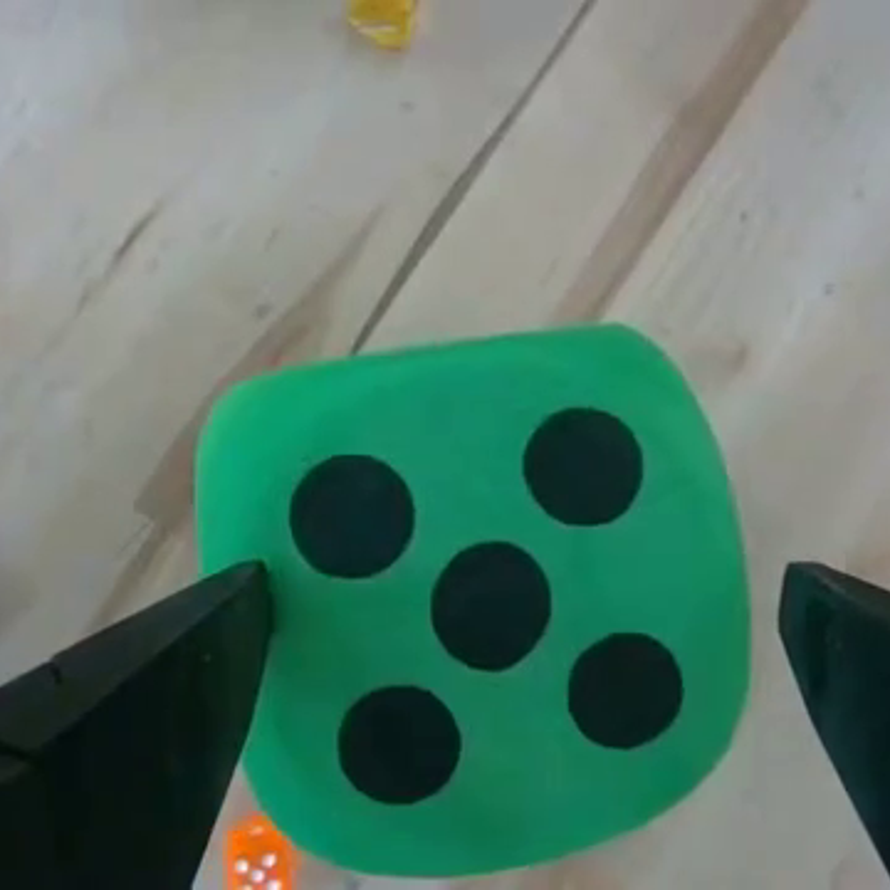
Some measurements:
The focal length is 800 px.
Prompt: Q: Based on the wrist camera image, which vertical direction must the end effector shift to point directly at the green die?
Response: Up

